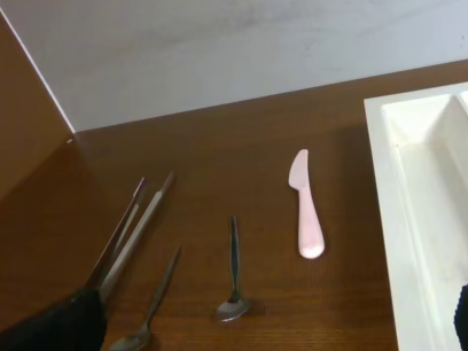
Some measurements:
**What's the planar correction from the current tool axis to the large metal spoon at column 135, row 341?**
left by 112 millimeters, down by 167 millimeters

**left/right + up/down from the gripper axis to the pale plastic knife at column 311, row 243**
right by 24 millimeters, down by 120 millimeters

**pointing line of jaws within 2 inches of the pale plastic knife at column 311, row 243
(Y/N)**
N

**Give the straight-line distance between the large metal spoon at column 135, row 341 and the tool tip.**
approx. 238 millimeters

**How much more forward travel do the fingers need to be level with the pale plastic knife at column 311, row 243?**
approx. 187 millimeters

